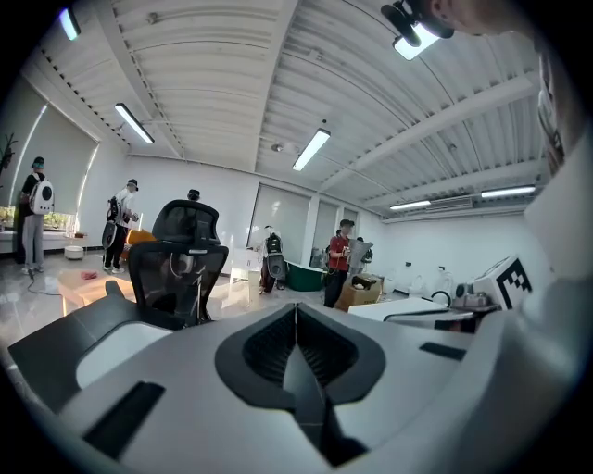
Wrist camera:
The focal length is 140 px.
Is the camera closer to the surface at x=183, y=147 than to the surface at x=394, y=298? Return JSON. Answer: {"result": true}
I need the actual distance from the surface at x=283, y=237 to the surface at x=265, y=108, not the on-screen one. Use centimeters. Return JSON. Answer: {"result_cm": 294}
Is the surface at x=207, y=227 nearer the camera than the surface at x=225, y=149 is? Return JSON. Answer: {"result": true}
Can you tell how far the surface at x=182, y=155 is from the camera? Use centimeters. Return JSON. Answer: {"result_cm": 259}
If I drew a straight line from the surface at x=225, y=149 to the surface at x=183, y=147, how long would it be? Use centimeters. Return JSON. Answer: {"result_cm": 116}
